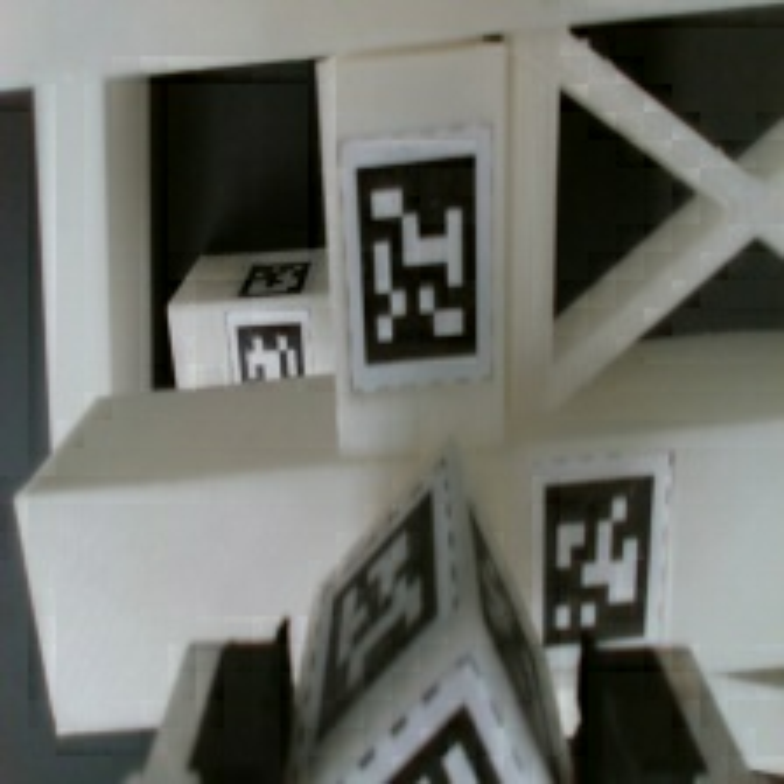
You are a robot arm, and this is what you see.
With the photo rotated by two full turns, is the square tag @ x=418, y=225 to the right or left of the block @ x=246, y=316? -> right
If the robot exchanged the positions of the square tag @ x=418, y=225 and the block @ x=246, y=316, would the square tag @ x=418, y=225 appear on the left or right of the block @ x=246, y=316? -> left
